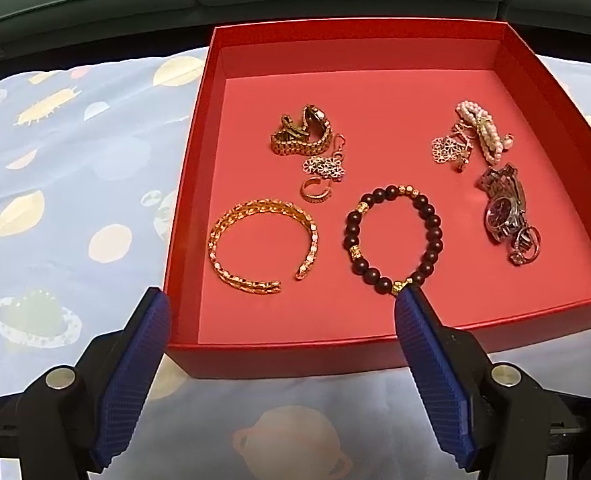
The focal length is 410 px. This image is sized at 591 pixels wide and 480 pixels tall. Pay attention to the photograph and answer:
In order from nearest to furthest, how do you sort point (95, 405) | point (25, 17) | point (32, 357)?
point (95, 405), point (32, 357), point (25, 17)

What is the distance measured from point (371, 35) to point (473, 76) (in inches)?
3.79

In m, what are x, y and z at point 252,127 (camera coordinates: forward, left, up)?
(0.283, 0.030, 0.079)

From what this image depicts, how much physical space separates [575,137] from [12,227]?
38.3cm

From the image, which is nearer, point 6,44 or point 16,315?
point 16,315

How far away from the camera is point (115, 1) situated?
724 mm

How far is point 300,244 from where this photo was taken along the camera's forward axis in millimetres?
228

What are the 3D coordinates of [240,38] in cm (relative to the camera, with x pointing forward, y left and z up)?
(28.5, 4.1, 15.0)

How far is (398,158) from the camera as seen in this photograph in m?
0.26

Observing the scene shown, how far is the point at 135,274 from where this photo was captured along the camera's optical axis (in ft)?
0.73

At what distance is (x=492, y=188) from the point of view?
236 millimetres

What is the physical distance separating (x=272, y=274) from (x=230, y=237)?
3.4 centimetres

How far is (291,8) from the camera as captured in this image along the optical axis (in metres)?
0.78

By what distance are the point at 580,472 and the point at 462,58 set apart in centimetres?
32.3

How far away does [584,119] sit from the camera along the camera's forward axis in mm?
205

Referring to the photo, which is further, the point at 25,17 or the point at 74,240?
the point at 25,17

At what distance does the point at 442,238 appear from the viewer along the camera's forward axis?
0.23 meters

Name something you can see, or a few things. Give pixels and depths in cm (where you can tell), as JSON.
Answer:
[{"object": "gold watch", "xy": [298, 135], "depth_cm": 26.3}, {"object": "shallow red tray", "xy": [573, 119], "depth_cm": 21.6}, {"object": "dark bead bracelet", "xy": [432, 222]}, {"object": "gold bangle", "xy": [262, 204]}, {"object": "silver watch", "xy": [504, 202], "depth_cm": 22.1}]
